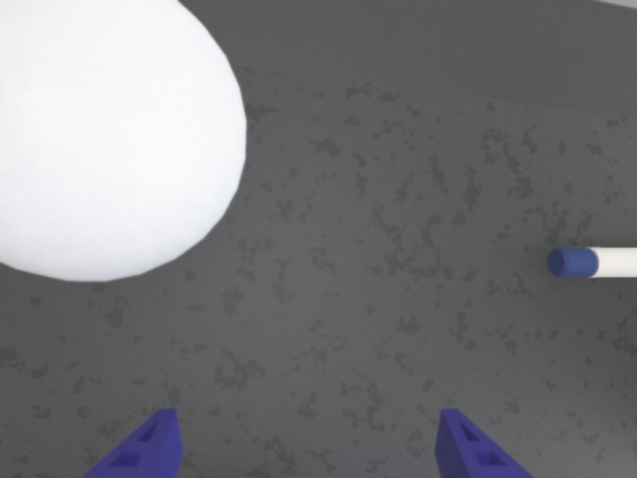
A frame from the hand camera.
delta to the ball (gripper frame): Left: 0.032 m / up: 0.084 m / back: 0.014 m
gripper tip distance to point 571,328: 0.111 m
fingers to point 467,143 forward along the gripper's axis: 0.067 m
